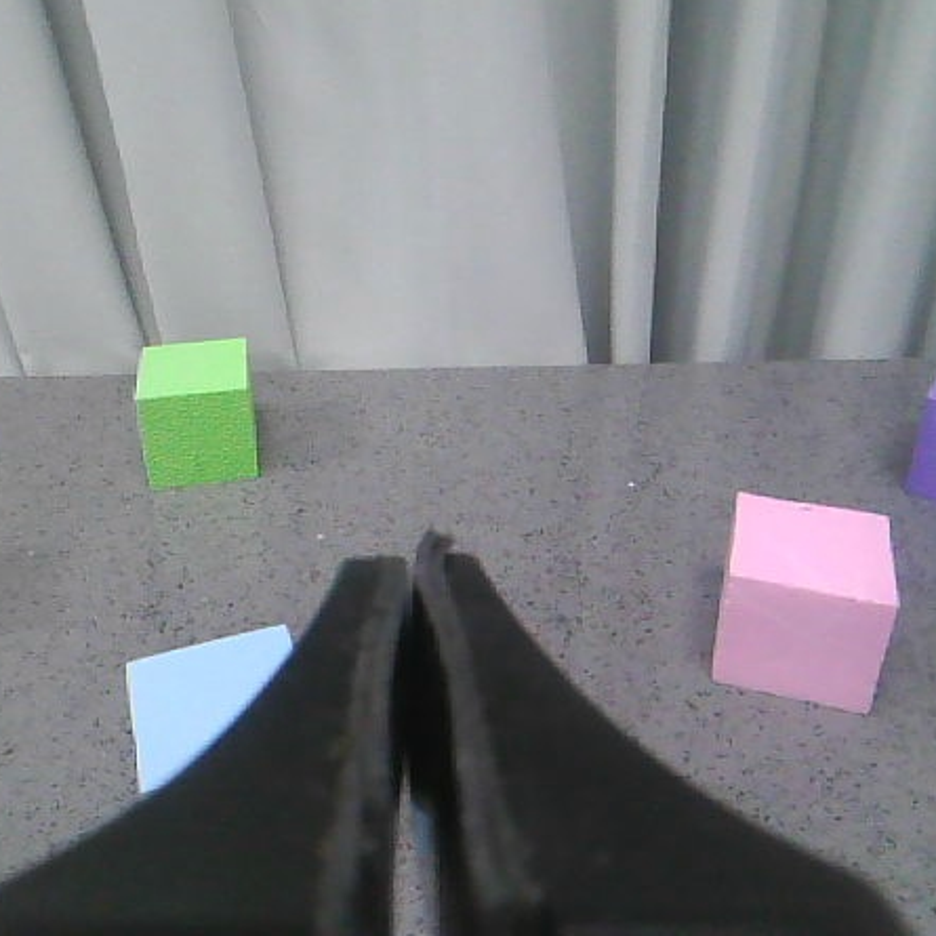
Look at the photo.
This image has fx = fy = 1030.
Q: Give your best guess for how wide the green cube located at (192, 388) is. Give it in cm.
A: 6.1 centimetres
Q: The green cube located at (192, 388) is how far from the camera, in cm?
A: 56.0 centimetres
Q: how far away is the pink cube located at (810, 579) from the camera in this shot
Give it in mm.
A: 412 millimetres
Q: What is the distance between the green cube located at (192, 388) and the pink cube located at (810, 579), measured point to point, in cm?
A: 32.3 centimetres
